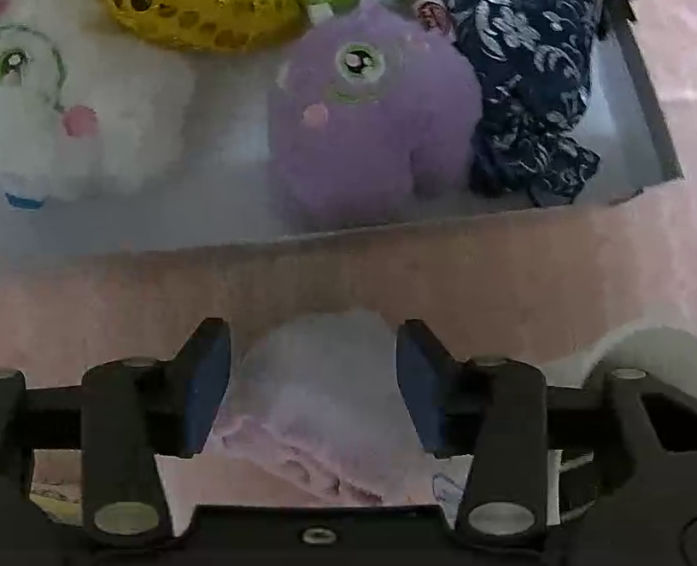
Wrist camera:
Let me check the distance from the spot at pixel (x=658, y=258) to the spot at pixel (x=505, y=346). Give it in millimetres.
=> Estimated: 92 millimetres.
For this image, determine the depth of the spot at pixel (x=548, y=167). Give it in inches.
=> It's 8.5 inches away.
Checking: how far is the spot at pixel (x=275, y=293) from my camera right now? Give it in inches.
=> Around 8.1 inches.
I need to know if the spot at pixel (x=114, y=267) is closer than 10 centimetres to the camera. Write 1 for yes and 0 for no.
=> 0
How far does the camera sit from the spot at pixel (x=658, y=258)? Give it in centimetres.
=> The spot at pixel (x=658, y=258) sits about 26.2 centimetres away.
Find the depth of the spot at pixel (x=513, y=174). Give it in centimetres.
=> About 21.1 centimetres from the camera.
